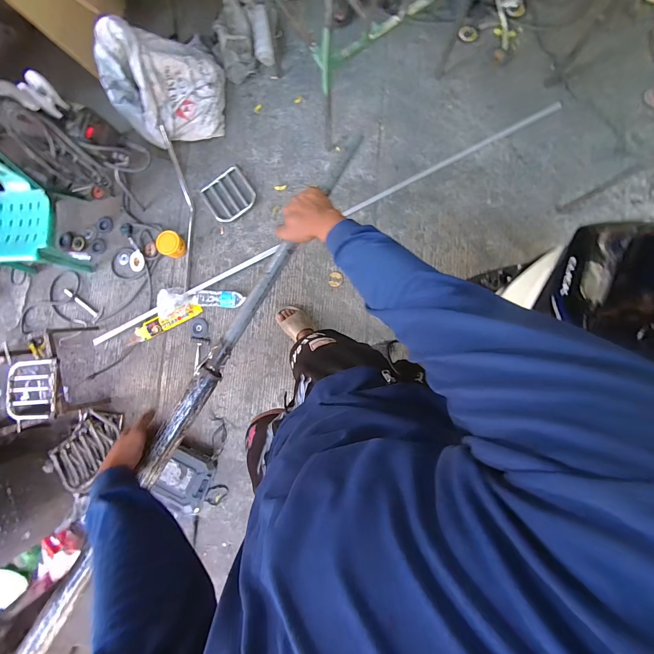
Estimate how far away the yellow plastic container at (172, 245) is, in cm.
154.4
